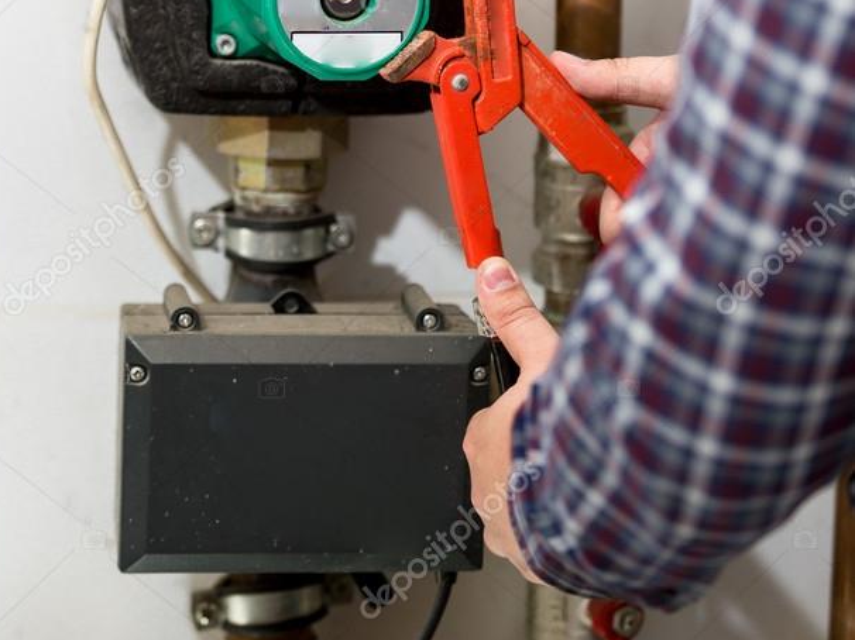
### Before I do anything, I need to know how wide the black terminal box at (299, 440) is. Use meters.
0.15

